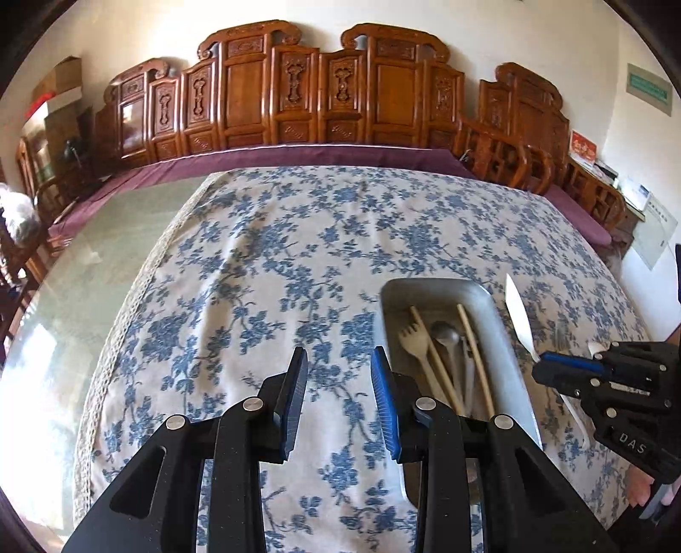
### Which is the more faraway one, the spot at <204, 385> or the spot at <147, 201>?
The spot at <147, 201>.

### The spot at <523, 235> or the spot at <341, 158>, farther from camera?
The spot at <341, 158>.

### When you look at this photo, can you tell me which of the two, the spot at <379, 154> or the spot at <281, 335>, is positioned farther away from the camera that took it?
The spot at <379, 154>.

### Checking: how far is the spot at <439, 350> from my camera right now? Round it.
25 centimeters.

